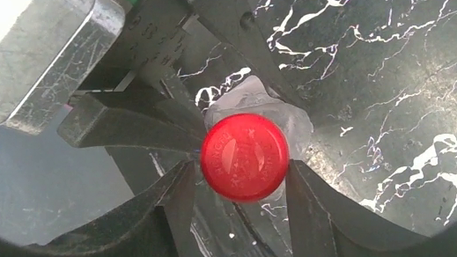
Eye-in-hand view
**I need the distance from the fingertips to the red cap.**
0.018 m

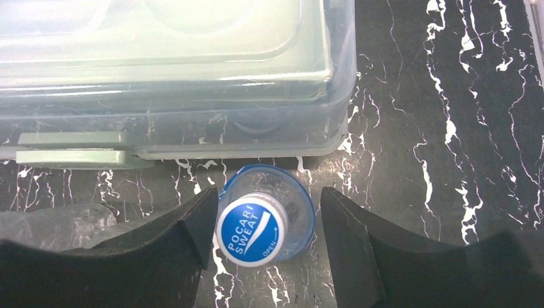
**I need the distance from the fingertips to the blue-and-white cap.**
0.034 m

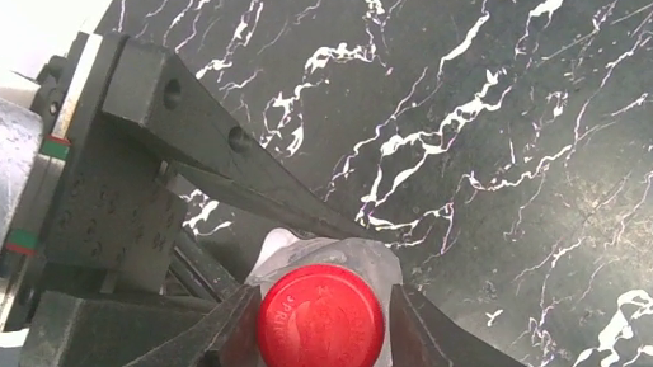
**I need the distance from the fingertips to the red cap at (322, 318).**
0.017 m

